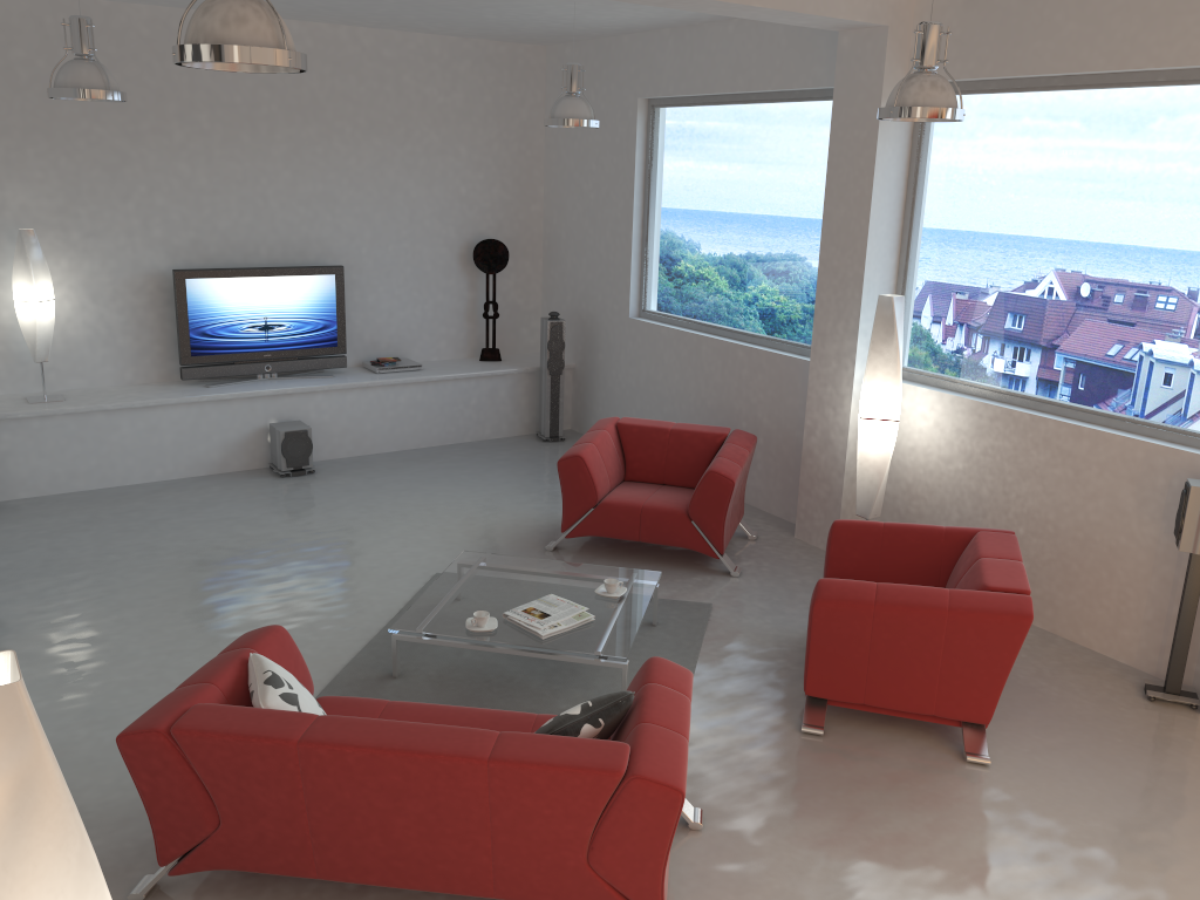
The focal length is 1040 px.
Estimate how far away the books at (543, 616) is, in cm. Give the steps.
Endpoints: (504, 613), (594, 617)
Real size: about 45.0 cm
Apparent size = sqrt((594 - 504)^2 + (617 - 613)^2) = 90 px
Distance from the camera = focal length * real size / apparent size = 1040 * 45.0 / 90 = 520.0 cm
